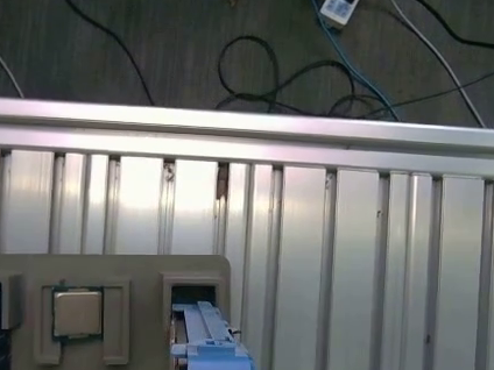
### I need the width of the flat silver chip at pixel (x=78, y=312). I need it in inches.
1.3

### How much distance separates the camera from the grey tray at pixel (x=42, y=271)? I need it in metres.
0.325

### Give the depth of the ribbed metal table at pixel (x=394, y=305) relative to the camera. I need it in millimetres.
341

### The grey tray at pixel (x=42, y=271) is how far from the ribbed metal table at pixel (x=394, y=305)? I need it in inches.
10.1

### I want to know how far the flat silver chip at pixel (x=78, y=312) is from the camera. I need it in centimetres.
31.7

